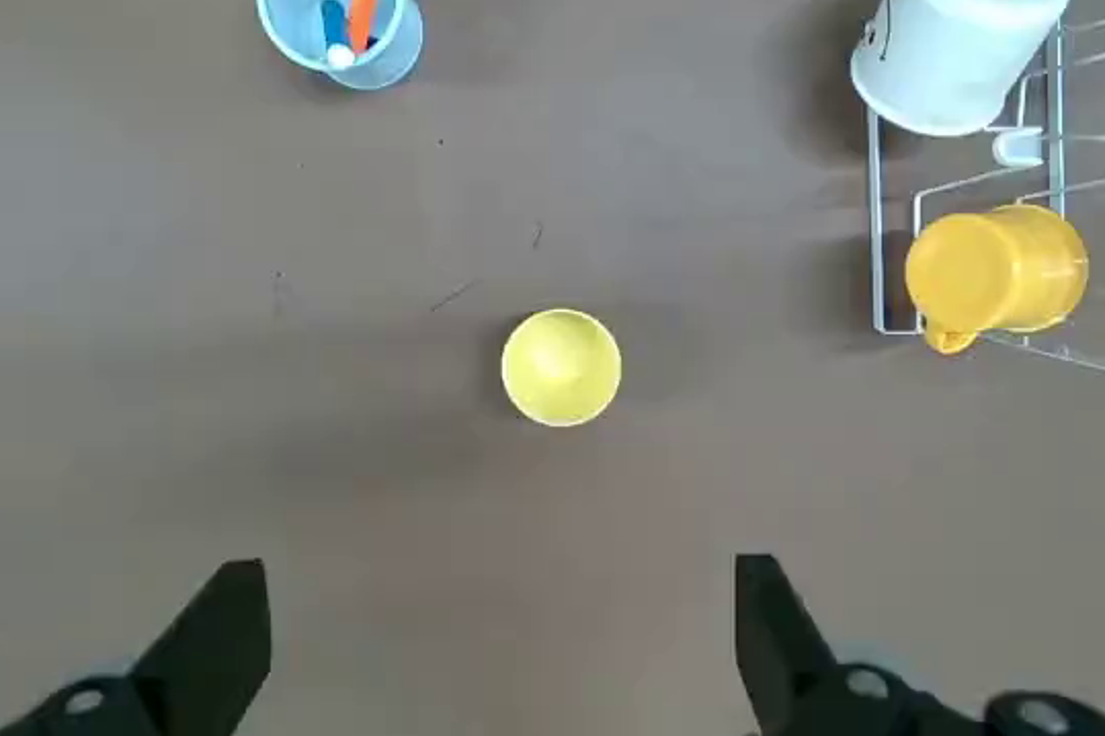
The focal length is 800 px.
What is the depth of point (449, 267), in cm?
58.4
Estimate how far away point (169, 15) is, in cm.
57.1
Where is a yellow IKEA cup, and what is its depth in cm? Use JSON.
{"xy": [1007, 267], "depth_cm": 41.6}
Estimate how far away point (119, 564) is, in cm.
61.2
